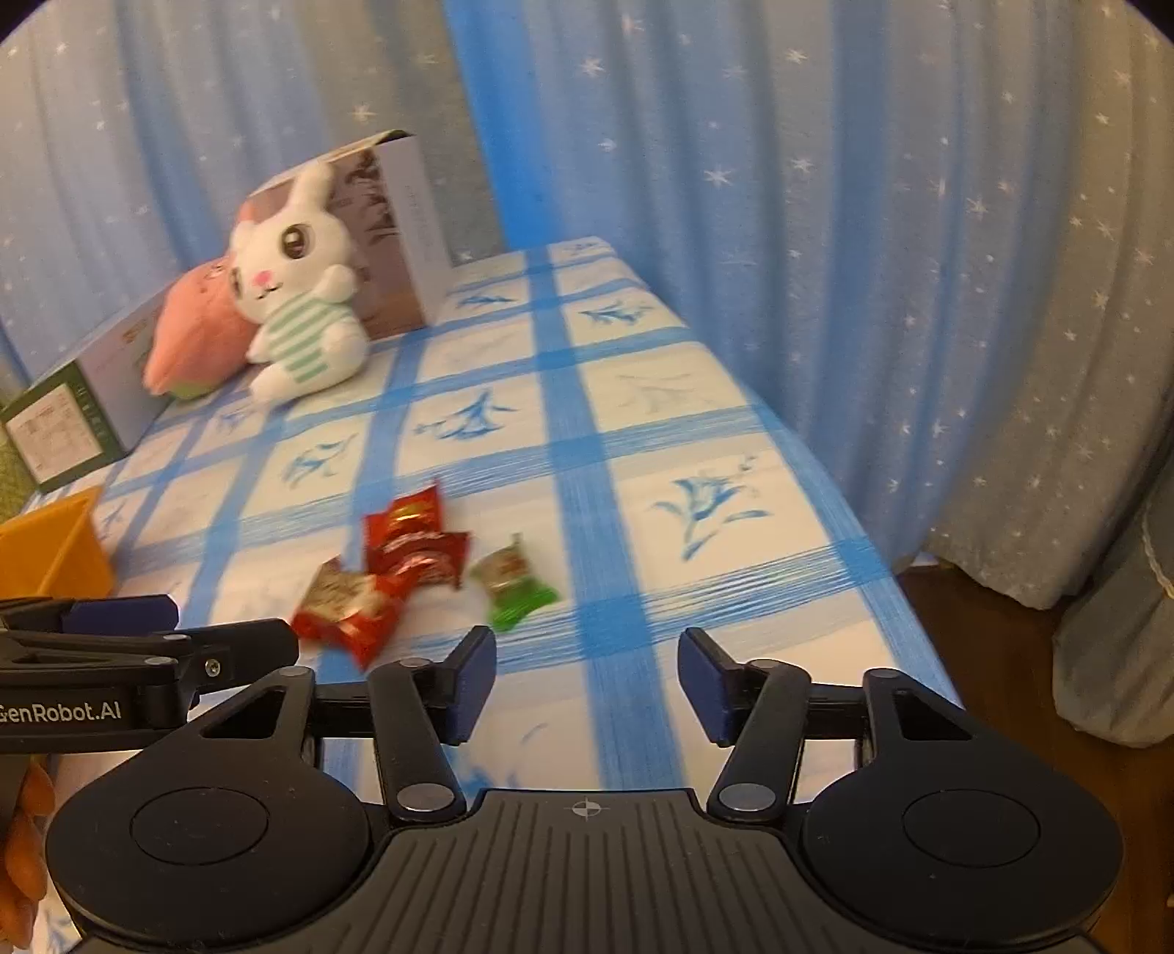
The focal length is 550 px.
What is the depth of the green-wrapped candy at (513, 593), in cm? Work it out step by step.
Actual size ≈ 3.1 cm
Edges: (488, 555), (528, 615)
Size in pixels = sqrt((528 - 488)^2 + (615 - 555)^2) = 72 px
Distance = focal length * actual size / size in pixels = 550 * 3.1 / 72 = 23.7 cm
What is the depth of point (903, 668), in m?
0.175
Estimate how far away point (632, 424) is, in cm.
30.7
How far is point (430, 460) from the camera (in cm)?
31.4
